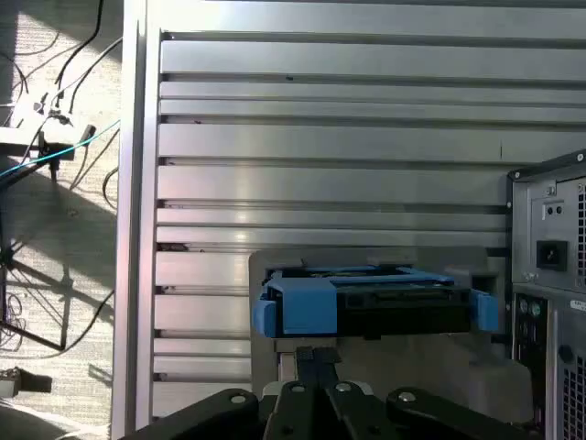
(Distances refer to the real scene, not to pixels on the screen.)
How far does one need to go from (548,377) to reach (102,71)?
138.9cm

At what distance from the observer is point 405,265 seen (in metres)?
0.299

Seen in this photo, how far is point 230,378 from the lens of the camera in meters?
0.333

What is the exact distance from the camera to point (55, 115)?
3.852ft

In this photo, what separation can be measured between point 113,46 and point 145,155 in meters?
1.113

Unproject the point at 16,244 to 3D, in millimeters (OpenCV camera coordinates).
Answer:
(-894, 65, 1169)

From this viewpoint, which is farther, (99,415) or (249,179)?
(99,415)

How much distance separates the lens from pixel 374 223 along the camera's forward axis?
0.339 metres

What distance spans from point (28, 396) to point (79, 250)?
0.492 meters

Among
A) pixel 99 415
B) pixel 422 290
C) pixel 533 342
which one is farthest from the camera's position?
pixel 99 415

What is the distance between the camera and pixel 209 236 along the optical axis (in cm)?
33.8

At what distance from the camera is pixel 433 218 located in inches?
13.35

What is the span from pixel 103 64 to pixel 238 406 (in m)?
1.387

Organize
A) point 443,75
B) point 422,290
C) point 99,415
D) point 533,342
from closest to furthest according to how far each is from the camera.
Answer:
point 422,290
point 533,342
point 443,75
point 99,415

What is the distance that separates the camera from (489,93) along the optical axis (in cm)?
34.4

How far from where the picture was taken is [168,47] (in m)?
0.345

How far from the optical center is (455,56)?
13.57 inches

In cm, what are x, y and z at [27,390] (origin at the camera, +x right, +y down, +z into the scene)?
(-84.8, 53.8, 115.9)

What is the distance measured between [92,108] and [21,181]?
12.98 inches

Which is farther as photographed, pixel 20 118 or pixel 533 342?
pixel 20 118

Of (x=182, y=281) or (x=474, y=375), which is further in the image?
(x=182, y=281)

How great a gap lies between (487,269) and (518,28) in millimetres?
236

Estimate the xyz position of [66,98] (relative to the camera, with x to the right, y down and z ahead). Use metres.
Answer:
(-0.745, -0.417, 1.193)
